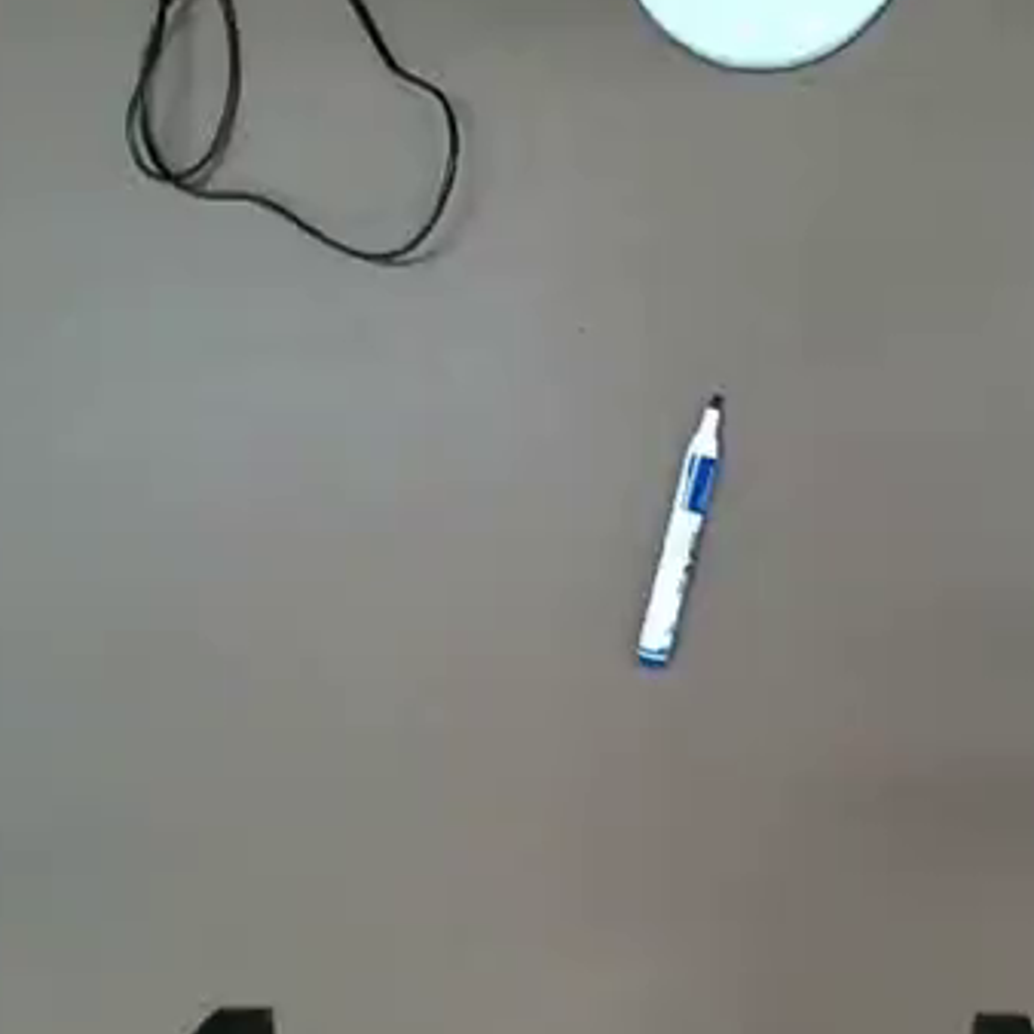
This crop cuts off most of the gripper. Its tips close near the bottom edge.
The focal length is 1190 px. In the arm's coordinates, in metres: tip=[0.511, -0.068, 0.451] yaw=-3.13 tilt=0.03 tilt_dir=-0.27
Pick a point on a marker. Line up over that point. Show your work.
Marker: pixel (705, 448)
Where the gripper would land: (719, 643)
Error right in the picture ≈ -0.006 m
Error up in the picture ≈ 0.096 m
Picture right, in the arm's axes = (cos(yaw), sin(yaw)) = (cos(-3.13), sin(-3.13)) = (-1.000, -0.012)
Picture up, in the arm's axes = (-sin(yaw), cos(yaw)) = (0.012, -1.000)
Move = error right * picture right + error up * picture up = -0.006 * (-1.000, -0.012) + 0.096 * (0.012, -1.000) = (0.007, -0.096) m
Goal = tip + move = (0.511, -0.068) + (0.007, -0.096) = (0.518, -0.164) m
Length of the move = sqrt(0.007^2 + (-0.096)^2) = 0.096 m
Already lined up (within 0.02 m)? 0.096 >= 0.02, so no
